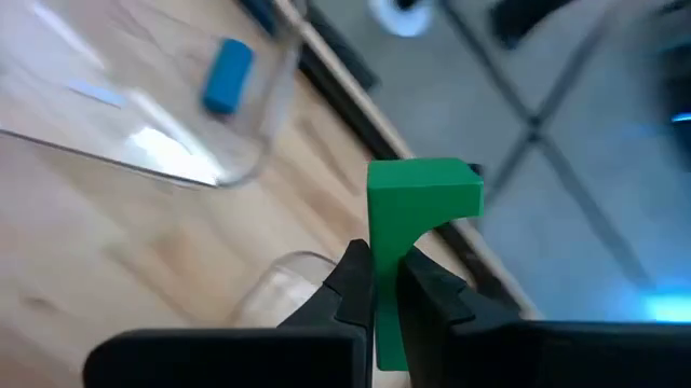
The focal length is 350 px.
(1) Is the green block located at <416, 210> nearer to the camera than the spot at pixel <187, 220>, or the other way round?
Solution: The green block located at <416, 210>, it seems.
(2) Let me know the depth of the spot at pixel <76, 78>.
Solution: About 11.1 in from the camera.
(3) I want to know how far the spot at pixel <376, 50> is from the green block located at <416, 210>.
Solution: Close to 54.1 in.
